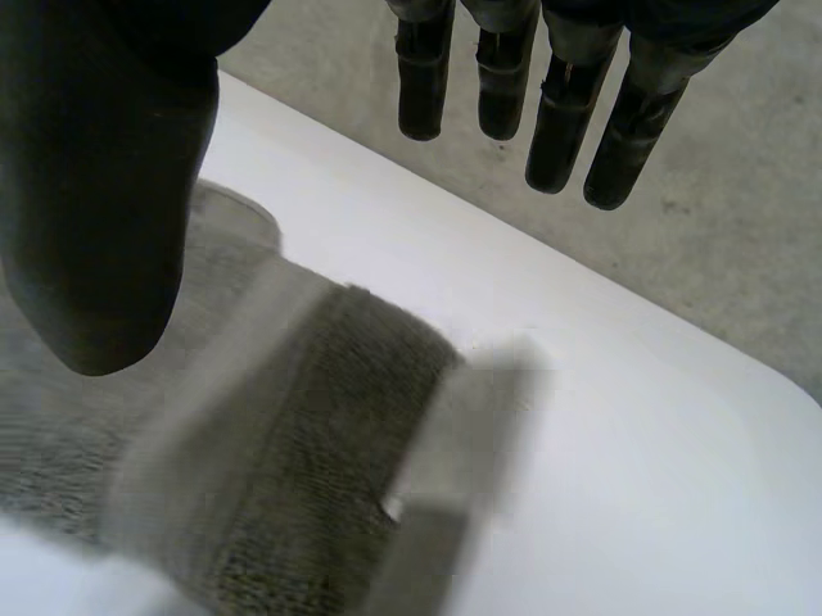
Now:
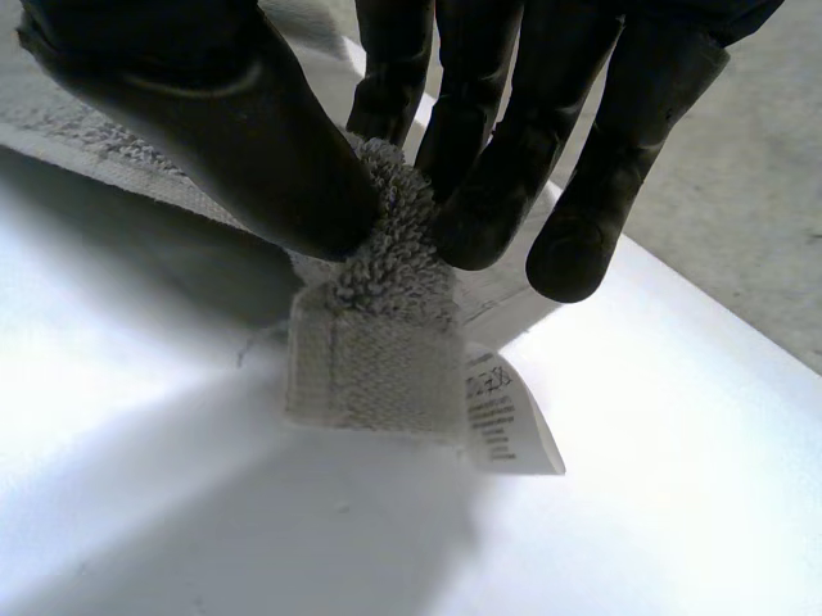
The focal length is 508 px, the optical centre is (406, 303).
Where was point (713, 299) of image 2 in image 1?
[595, 272]
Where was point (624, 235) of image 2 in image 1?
[509, 225]
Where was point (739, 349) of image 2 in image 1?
[621, 319]
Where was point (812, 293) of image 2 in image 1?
[674, 253]
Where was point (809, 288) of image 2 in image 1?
[671, 249]
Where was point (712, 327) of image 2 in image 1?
[596, 303]
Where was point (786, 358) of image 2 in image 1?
[663, 316]
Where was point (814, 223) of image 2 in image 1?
[666, 193]
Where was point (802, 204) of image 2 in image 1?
[653, 177]
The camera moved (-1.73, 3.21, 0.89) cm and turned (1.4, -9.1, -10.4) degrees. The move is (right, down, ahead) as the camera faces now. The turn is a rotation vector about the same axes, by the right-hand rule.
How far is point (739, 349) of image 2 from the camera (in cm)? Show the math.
Match in image 1: (621, 319)
Lens distortion: small
Corrected for the turn = (621, 319) rotated by (-1.4, 9.1, 10.4) degrees = (716, 383)
Shift in y = 383 − 349 = 34 px
Pixels from centre = 383 − 303 = 80 px
Depth = (focal length × move down − pixels from centre × move ahead) ÷ shift = (508 × 3.21 − 80 × 0.89) ÷ 34 = (1630.68 − 71.2) ÷ 34 = 1559.48 ÷ 34 = 45.9 cm
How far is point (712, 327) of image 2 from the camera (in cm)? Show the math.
Match in image 1: (596, 303)
Lens distortion: small
Corrected for the turn = (596, 303) rotated by (-1.4, 9.1, 10.4) degrees = (690, 361)
Shift in y = 361 − 327 = 34 px
Pixels from centre = 361 − 303 = 58 px
Depth = (focal length × move down − pixels from centre × move ahead) ÷ shift = (508 × 3.21 − 58 × 0.89) ÷ 34 = (1630.68 − 51.62) ÷ 34 = 1579.06 ÷ 34 = 46.4 cm
